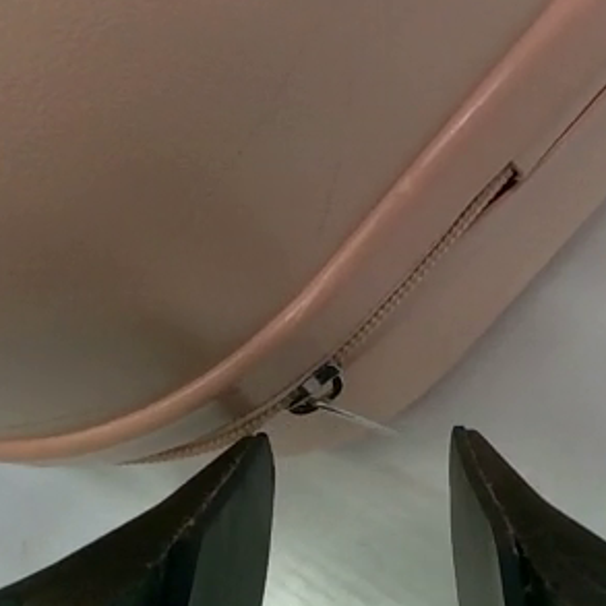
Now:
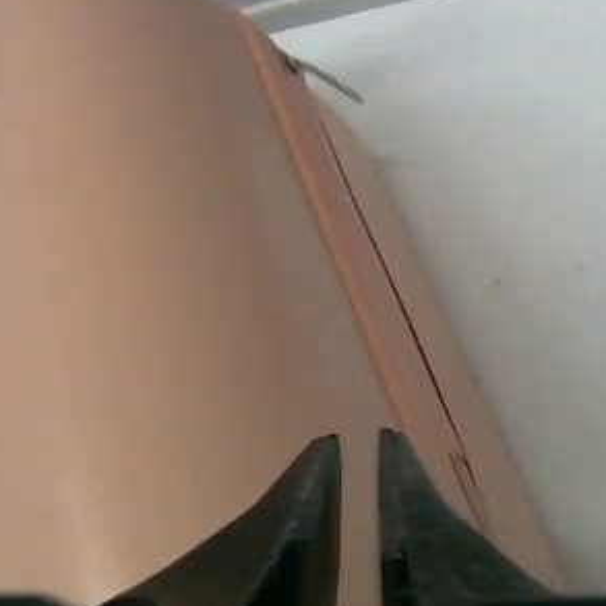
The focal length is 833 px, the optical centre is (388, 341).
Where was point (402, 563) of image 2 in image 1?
on the gripper
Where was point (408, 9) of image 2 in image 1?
out of view
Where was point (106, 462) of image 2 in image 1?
out of view
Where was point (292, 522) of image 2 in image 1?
on the gripper
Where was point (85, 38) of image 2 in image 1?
out of view
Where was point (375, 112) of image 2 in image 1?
out of view
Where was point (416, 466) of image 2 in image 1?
on the gripper
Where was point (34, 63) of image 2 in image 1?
out of view
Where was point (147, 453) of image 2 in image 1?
out of view
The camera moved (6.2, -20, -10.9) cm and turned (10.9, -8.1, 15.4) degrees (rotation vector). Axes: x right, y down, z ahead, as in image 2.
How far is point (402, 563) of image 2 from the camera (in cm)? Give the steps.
Same point in image 1: it moves with the camera, so can't triangulate
Depth by eye ≈ 9.0 cm
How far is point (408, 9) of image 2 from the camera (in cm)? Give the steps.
Same point in image 1: out of view, so can't triangulate
Depth by eye ≈ 54.3 cm
